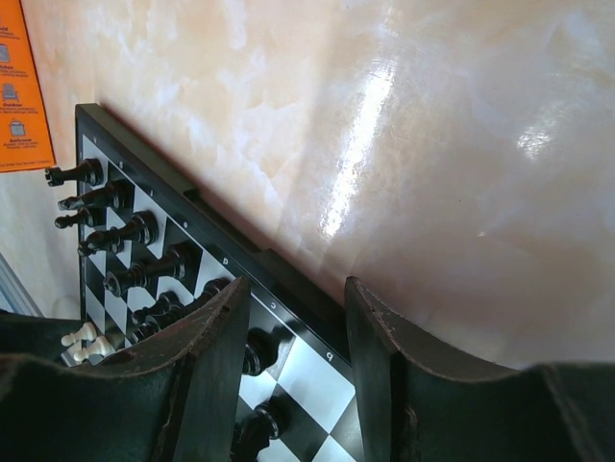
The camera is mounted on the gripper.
(1) How far away does the spot at (37, 266) sit from the point where this was shot (cm)? No need to be exact.
Solution: 44
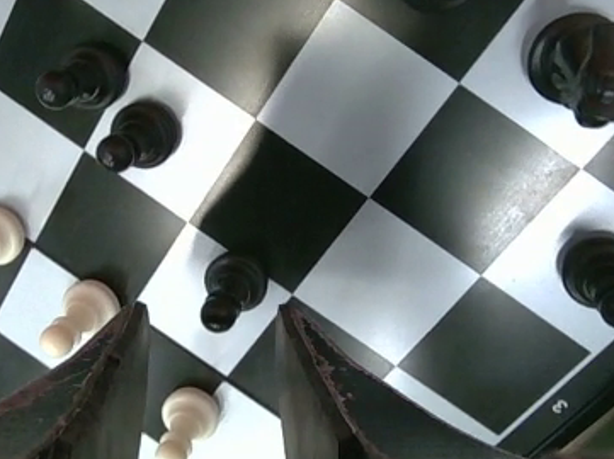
(2) How far away does the spot at (53, 415) sit from the point where this was shot (cm)? No need to be exact.
Solution: 8
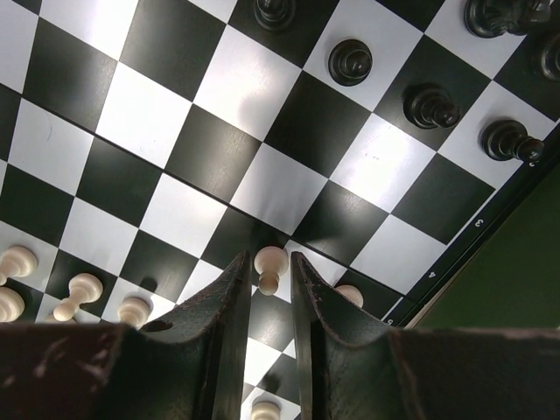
(3) How far away does the spot at (176, 181) sit from the point where this was shot (cm)? No need to be exact.
Solution: 15
